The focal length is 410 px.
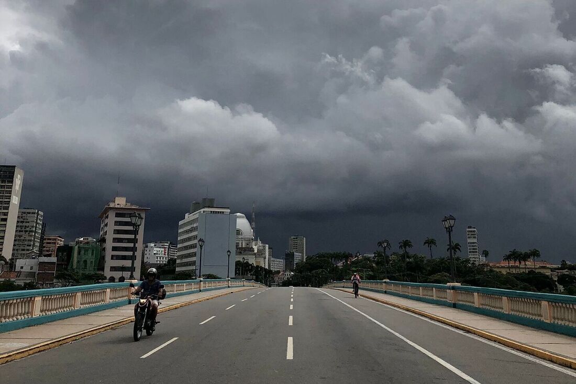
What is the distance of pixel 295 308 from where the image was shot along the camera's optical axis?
21.3 metres

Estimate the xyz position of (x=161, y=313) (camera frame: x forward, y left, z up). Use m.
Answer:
(19.42, 6.02, -5.80)

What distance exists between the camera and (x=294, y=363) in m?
8.46

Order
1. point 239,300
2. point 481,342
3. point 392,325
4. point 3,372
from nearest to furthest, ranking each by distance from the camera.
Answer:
point 3,372, point 481,342, point 392,325, point 239,300

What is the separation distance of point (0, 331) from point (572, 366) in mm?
14397

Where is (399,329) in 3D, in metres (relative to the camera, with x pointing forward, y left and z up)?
(13.88, -3.79, -4.70)

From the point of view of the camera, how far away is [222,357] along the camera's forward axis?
9031 mm

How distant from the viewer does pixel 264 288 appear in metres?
62.9

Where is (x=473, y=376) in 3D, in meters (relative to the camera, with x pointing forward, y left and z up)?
(7.66, -3.48, -3.47)

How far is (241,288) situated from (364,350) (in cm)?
4651

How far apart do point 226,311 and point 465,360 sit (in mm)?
13557

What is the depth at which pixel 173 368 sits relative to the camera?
8.04m

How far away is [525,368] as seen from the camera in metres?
8.56

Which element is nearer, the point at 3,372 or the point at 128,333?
the point at 3,372

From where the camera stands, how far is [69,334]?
11.8m

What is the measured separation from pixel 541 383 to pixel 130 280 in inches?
707

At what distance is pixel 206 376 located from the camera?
7340 mm

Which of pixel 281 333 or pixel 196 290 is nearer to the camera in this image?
pixel 281 333

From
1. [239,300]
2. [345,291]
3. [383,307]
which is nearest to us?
[383,307]

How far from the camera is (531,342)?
429 inches

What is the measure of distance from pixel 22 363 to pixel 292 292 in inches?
1336

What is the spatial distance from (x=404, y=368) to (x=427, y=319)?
9945 mm

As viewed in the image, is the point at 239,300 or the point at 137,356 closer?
the point at 137,356
